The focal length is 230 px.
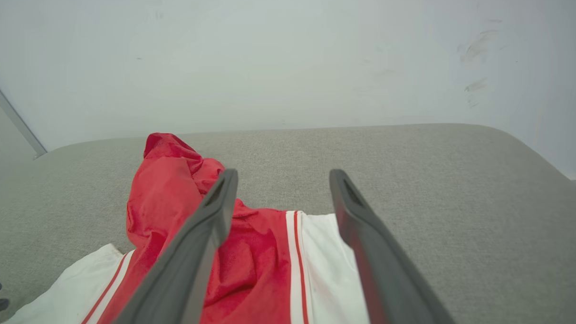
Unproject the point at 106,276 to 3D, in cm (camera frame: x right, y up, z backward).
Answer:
(-19.5, -12.3, -23.4)

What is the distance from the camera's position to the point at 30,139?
82.1 cm

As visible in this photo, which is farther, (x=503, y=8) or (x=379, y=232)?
(x=503, y=8)

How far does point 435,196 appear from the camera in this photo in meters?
0.30

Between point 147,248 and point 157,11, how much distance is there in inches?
22.77

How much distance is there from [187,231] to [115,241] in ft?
0.96

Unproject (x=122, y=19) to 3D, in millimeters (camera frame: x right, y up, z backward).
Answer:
(-423, 366, -560)

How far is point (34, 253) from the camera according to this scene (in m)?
0.28

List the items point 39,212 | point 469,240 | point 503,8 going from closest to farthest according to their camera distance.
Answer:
1. point 469,240
2. point 39,212
3. point 503,8

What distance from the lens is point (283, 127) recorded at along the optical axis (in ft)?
2.23

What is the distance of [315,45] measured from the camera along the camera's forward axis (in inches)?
21.69

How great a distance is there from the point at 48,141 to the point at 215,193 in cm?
117.3

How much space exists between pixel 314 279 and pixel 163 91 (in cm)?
67.1

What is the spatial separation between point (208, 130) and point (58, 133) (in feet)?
2.01

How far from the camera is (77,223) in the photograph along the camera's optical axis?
31.5 cm

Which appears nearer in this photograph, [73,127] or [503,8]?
[503,8]

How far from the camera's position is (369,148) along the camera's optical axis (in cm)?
40.3

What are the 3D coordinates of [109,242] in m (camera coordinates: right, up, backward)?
(-0.229, -0.103, -0.283)

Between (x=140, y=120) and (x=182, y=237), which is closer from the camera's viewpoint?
(x=182, y=237)

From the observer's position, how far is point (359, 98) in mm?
611

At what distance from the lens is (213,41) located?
56.8cm

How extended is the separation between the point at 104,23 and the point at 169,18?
7.55 inches

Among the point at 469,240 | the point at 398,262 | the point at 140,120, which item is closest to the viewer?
the point at 398,262
